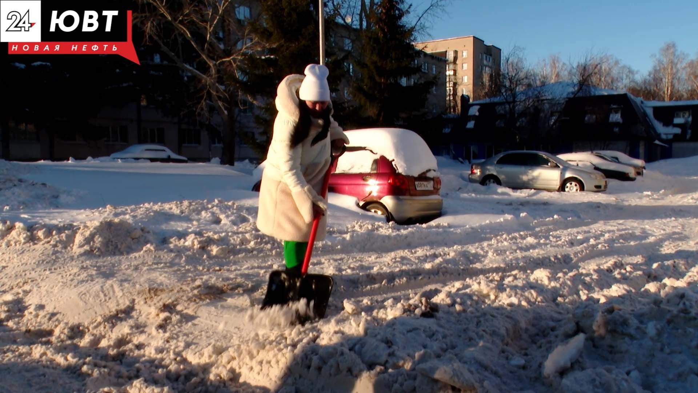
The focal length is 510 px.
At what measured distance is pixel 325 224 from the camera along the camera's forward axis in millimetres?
4047

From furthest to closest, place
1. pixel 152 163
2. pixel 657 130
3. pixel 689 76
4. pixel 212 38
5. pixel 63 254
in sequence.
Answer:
pixel 689 76, pixel 657 130, pixel 212 38, pixel 152 163, pixel 63 254

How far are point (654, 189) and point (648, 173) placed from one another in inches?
221

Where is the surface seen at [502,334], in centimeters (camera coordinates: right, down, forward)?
(101, 90, 337)

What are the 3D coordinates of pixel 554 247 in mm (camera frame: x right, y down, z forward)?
(2667, 669, 6684)

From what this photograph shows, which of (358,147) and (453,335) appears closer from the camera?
(453,335)

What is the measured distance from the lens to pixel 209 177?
1068 centimetres

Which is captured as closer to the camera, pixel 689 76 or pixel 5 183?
pixel 5 183

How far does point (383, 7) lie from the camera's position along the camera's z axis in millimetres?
22516

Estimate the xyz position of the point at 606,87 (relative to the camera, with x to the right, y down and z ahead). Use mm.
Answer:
(28500, -12007, 56906)

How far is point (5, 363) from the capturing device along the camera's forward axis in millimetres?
3141

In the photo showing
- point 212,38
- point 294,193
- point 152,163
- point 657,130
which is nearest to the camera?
point 294,193

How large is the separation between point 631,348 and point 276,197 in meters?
2.51

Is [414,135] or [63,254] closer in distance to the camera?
[63,254]

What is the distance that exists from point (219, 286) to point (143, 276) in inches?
31.2

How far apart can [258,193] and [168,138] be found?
34034 mm

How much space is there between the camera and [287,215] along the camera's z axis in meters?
3.80

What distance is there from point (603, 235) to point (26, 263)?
7.45 m

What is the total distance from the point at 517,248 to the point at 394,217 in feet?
6.92

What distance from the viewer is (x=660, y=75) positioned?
57.8m

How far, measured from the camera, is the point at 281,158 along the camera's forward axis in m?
3.63

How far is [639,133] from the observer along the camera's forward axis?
33.2 m

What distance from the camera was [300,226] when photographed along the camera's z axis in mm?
3809
